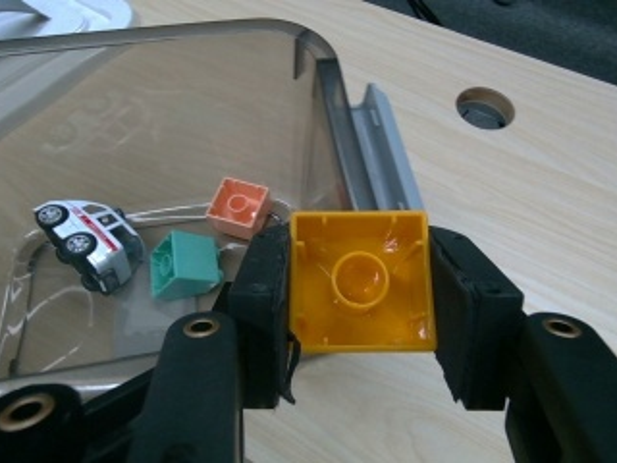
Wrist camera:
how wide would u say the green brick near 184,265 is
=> 4.3 cm.
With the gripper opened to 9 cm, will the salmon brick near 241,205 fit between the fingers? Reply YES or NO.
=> YES.
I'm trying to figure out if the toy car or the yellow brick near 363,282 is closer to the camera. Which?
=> The yellow brick.
